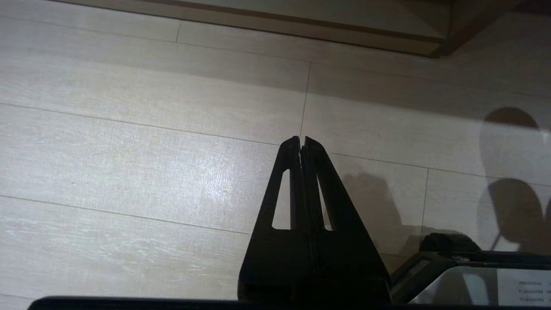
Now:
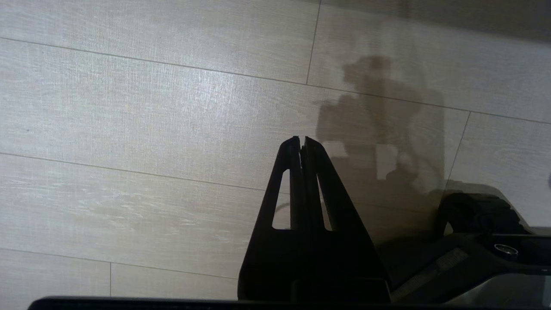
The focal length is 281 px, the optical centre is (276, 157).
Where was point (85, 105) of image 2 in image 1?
[124, 163]
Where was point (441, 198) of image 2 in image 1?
[419, 244]
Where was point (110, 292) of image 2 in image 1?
out of view
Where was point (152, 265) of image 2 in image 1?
out of view
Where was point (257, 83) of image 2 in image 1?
[260, 146]
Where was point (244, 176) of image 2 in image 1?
[247, 223]
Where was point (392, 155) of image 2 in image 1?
[371, 204]
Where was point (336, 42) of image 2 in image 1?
[319, 118]
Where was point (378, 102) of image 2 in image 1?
[354, 161]
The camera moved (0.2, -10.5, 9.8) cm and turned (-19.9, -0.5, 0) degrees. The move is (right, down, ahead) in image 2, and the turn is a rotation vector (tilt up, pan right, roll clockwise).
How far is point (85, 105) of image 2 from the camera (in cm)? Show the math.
In image 1: (124, 163)
Lens distortion: small
With the camera's turn undone = (124, 163) rotated by (19.9, 0.5, 0) degrees = (119, 62)
Disparity in y = 62 - 105 = -43 px
Pixels from centre = 62 - 157 = -95 px
Depth = (focal length × move down - pixels from centre × move ahead) / disparity = (281 × (-10.5) - (-95) × 9.8) / (-43) = (-2950.5 - (-931)) / (-43) = -2019.5 / (-43) = 47.0 cm
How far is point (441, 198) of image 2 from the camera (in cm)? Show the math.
In image 1: (419, 244)
Lens distortion: small
With the camera's turn undone = (419, 244) rotated by (19.9, 0.5, 0) degrees = (416, 144)
Disparity in y = 144 - 198 = -54 px
Pixels from centre = 144 - 157 = -13 px
Depth = (focal length × move down - pixels from centre × move ahead) / disparity = (281 × (-10.5) - (-13) × 9.8) / (-54) = (-2950.5 - (-127.4)) / (-54) = -2823.1 / (-54) = 52.3 cm
